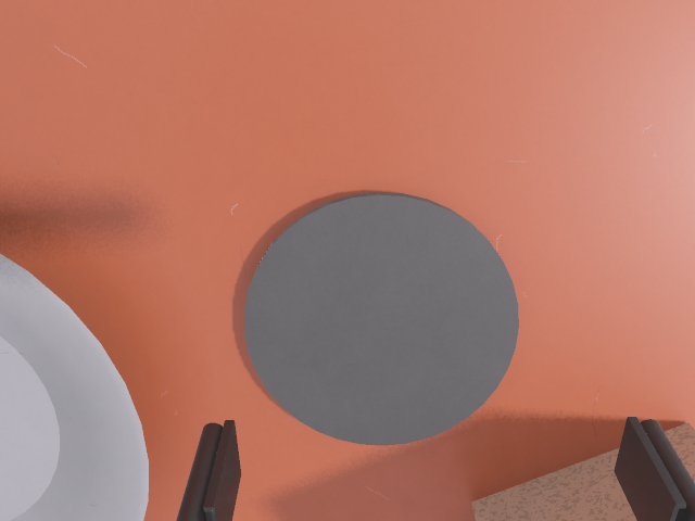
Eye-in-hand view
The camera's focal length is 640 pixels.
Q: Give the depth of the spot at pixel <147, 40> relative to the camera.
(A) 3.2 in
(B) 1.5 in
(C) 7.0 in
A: C
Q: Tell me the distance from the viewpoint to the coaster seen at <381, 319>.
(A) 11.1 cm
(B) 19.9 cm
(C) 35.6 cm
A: B
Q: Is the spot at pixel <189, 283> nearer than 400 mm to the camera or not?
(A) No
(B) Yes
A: B
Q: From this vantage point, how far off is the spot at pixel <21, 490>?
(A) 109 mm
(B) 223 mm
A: B
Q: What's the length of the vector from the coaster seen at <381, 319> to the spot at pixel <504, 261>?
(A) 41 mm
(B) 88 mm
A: A
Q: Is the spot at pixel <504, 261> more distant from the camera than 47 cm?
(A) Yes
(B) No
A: B
